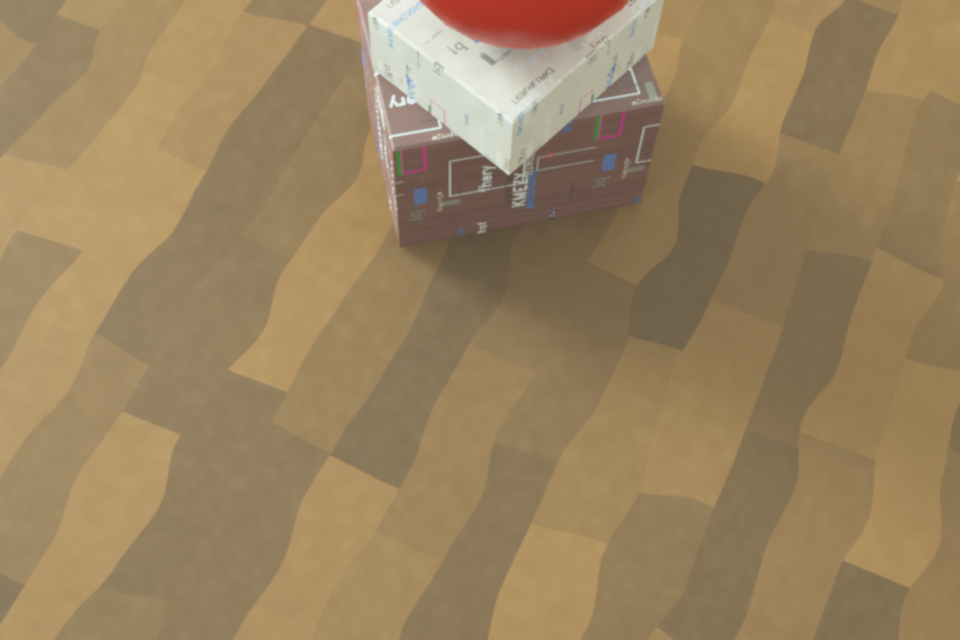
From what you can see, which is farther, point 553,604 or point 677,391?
point 677,391

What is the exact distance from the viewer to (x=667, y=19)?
1.571ft

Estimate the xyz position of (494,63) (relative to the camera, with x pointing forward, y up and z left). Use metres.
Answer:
(0.359, 0.074, -0.004)

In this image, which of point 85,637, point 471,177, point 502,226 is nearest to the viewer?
point 85,637

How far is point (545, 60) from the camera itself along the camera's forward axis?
36.0cm

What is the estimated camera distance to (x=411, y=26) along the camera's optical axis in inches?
14.37

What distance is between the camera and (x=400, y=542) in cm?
38.1

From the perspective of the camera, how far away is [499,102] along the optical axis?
353 mm

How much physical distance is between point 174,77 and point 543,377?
0.595 feet

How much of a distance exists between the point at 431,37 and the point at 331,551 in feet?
0.516

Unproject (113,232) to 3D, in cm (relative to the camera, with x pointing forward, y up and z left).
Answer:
(43.0, 3.0, 12.7)

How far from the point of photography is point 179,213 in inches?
17.08

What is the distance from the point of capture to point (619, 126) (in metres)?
0.394

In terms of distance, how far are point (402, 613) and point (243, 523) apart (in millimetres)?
57

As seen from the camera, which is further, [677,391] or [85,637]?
[677,391]

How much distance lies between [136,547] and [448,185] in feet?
0.489

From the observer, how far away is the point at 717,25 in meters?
0.478

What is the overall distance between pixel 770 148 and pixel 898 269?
64mm

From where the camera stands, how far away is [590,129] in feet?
1.284

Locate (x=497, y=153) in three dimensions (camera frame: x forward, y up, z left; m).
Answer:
(0.369, 0.049, -0.005)

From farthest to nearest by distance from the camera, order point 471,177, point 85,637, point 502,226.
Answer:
point 502,226 > point 471,177 > point 85,637

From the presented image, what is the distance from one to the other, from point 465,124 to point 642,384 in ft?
0.343
